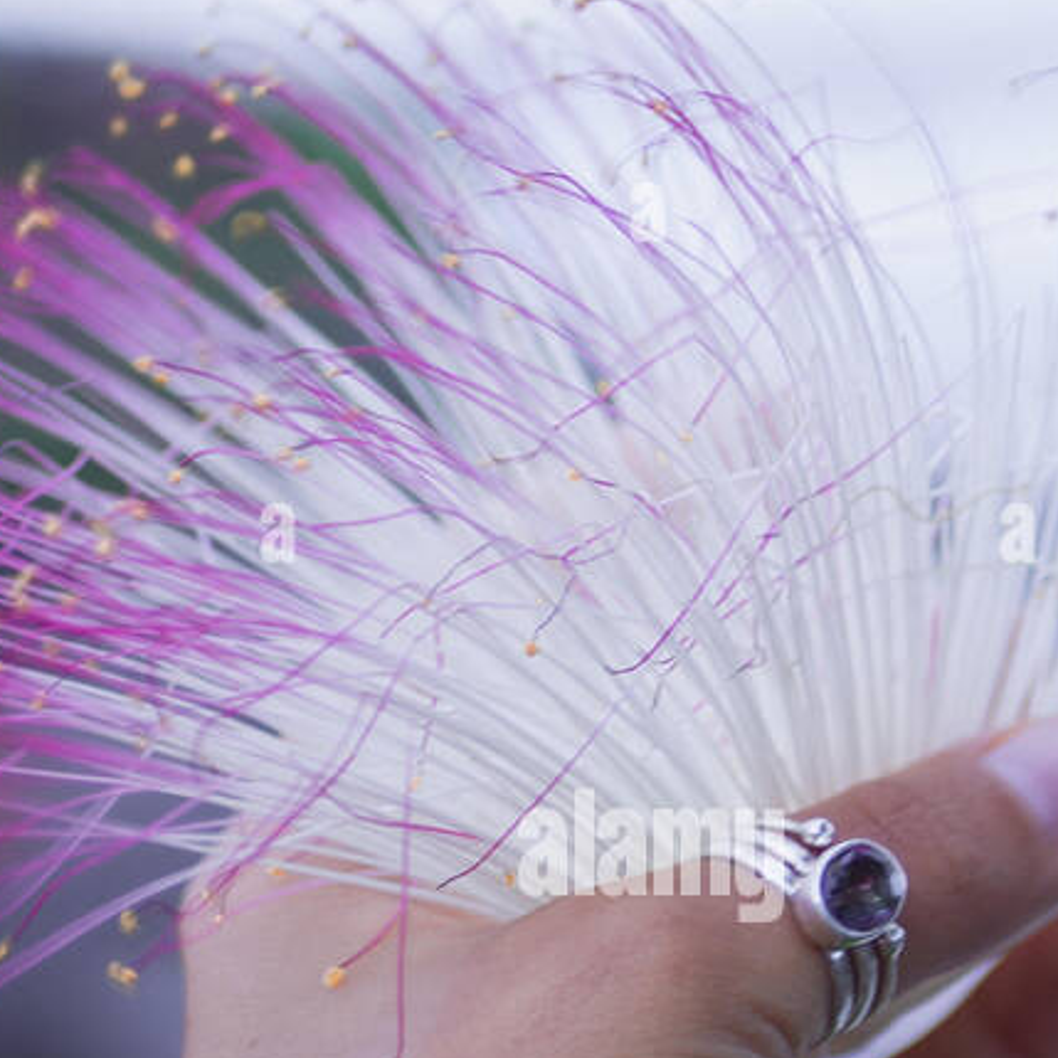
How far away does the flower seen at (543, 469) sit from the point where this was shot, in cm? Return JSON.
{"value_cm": 41.2}
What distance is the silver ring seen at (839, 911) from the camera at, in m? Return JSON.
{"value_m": 0.373}
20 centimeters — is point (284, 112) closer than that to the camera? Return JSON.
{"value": false}
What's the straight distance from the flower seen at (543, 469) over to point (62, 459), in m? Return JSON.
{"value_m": 0.050}
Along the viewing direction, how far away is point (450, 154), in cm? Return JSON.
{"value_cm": 41.8}
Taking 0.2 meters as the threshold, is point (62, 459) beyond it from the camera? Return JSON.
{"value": true}
